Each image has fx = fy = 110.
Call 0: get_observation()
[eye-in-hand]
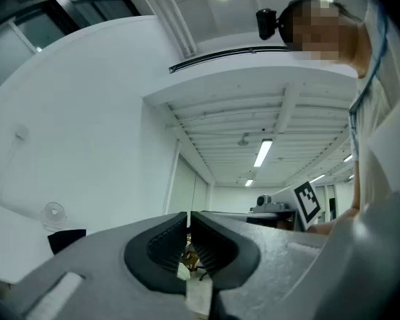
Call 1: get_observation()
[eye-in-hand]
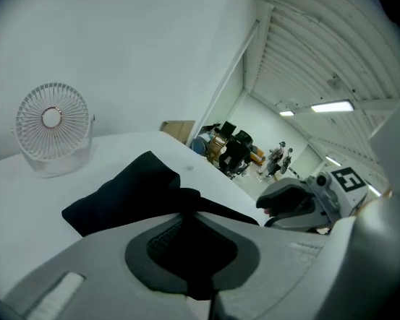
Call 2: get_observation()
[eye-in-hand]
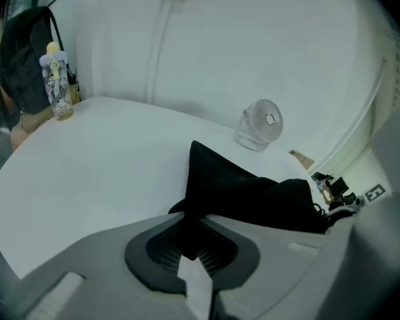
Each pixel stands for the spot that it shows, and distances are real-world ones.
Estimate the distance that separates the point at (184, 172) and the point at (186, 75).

About 0.40m, straight-line.

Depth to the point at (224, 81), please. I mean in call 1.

Maybe 1.24m.

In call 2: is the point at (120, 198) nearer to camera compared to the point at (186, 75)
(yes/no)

Yes.

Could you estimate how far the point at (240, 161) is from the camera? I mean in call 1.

About 1.89m from the camera.

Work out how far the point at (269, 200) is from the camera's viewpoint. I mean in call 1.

Looks like 0.14m.

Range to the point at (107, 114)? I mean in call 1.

The camera is 0.34m from the point at (107, 114).

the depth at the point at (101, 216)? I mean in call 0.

Depth: 0.73m.

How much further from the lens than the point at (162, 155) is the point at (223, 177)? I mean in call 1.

by 0.07m

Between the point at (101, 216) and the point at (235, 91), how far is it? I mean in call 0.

About 2.25m apart.

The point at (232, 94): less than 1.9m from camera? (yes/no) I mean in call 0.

Yes.

